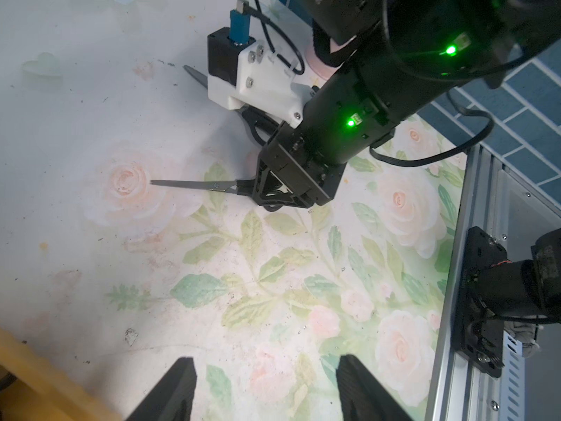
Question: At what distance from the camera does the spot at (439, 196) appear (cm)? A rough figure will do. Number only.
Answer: 41

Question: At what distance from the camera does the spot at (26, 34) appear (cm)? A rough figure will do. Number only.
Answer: 25

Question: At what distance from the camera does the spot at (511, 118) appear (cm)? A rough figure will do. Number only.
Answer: 45

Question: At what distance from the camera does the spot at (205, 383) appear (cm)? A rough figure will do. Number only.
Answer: 19

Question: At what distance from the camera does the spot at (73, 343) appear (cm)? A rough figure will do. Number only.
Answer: 17

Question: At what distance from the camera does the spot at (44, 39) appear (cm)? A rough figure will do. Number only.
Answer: 25

